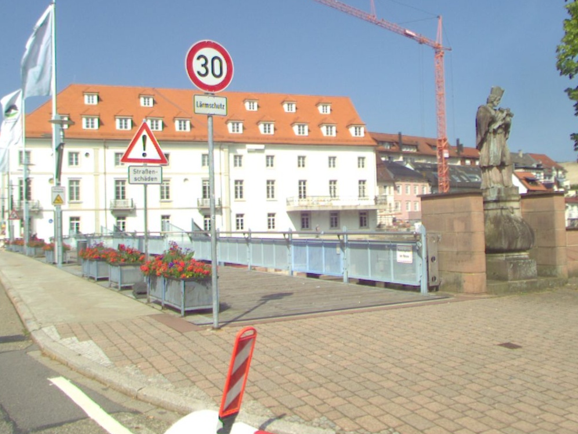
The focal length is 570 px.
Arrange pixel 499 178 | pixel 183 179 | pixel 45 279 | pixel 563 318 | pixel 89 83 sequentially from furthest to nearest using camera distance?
pixel 89 83
pixel 183 179
pixel 45 279
pixel 499 178
pixel 563 318

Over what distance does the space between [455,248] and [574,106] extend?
31.8 feet

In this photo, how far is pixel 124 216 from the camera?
61577mm

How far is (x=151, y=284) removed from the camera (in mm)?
9026

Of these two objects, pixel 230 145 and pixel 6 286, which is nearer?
pixel 6 286

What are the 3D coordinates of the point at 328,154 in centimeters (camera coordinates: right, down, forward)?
(465, -702, 6639)

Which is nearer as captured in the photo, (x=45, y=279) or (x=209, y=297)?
(x=209, y=297)

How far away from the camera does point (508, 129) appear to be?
10.2 meters

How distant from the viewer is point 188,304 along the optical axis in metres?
7.61

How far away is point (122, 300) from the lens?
31.3 feet

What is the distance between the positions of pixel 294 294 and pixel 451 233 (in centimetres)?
282

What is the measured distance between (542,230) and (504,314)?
3.31 metres

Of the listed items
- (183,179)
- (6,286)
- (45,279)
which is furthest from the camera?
(183,179)

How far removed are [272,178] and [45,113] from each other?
24.9 m

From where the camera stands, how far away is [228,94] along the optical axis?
7.04 meters

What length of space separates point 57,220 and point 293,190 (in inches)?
991

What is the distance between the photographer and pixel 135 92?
6533cm

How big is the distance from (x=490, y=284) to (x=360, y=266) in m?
2.56

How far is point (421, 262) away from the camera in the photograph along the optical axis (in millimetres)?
9601

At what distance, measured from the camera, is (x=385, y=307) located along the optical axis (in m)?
8.15

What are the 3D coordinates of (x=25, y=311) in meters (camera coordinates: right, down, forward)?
(-3.95, 1.36, 8.55)

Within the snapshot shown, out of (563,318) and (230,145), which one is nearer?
(563,318)

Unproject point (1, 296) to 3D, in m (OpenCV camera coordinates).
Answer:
(-5.78, 1.53, 11.43)
